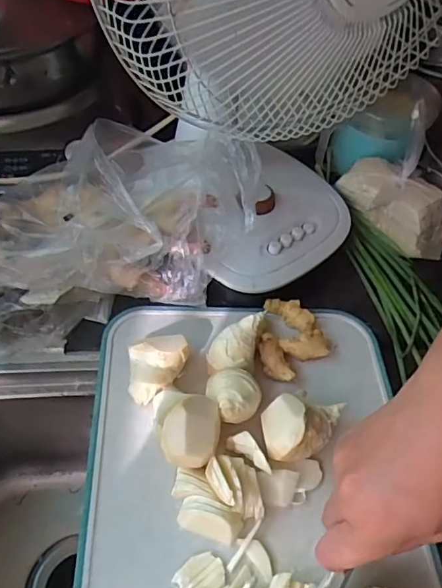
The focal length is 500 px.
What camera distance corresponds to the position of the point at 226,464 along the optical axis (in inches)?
14.89

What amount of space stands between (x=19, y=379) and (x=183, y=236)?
8.21 inches

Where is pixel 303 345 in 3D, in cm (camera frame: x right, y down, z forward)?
(7.9, 5.0, 47.7)

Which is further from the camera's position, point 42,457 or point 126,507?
point 42,457

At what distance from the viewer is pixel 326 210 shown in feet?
1.878

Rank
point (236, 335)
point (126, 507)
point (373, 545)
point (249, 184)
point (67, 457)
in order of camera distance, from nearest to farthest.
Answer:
point (373, 545) → point (126, 507) → point (236, 335) → point (249, 184) → point (67, 457)

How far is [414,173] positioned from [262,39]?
0.288 metres

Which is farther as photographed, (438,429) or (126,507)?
(126,507)

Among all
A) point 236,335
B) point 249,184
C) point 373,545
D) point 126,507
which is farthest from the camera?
point 249,184

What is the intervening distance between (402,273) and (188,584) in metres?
0.401

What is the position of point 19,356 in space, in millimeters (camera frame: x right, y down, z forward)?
(-191, 60, 464)

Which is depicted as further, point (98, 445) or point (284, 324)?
point (284, 324)

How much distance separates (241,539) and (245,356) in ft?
0.495

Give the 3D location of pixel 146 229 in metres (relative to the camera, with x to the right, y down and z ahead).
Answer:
(-0.069, -0.058, 0.459)

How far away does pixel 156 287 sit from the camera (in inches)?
19.53

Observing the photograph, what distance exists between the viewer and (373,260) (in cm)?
57.7

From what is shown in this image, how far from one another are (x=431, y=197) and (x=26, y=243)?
435 mm

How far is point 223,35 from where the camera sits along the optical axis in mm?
382

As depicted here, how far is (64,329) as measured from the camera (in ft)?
1.573

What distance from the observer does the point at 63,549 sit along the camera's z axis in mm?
524

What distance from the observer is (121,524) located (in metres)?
0.371

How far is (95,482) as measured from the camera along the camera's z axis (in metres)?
0.391

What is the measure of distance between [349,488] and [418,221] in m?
0.384
